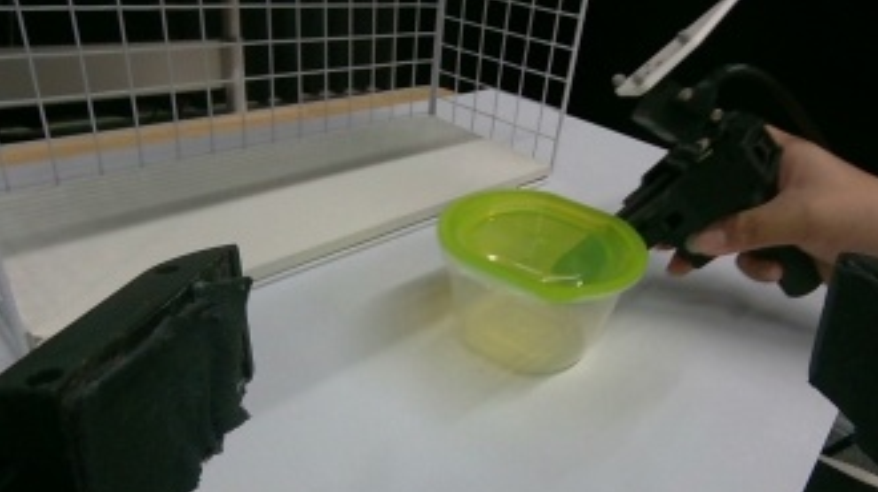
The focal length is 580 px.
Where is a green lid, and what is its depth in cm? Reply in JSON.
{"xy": [520, 235], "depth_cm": 33.4}
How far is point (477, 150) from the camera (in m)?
0.526
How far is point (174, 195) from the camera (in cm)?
37.4
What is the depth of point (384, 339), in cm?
30.3
